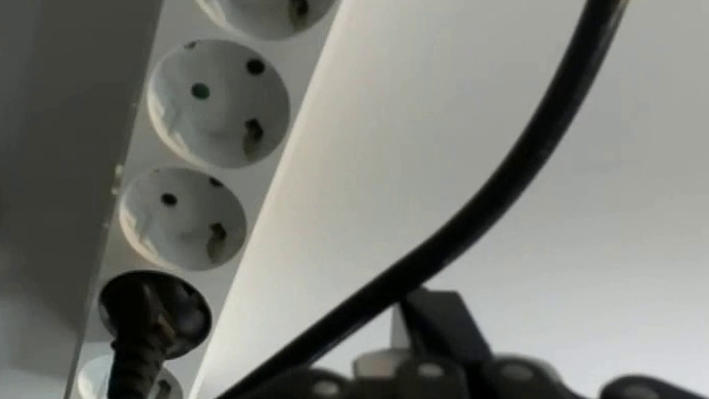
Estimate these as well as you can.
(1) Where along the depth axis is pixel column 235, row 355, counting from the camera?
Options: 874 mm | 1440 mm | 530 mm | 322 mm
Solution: 322 mm
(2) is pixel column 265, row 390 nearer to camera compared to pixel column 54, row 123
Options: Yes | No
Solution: Yes
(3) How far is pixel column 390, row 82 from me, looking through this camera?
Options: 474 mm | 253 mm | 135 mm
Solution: 253 mm
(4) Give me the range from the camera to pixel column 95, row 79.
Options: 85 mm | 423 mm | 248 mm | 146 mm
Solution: 248 mm
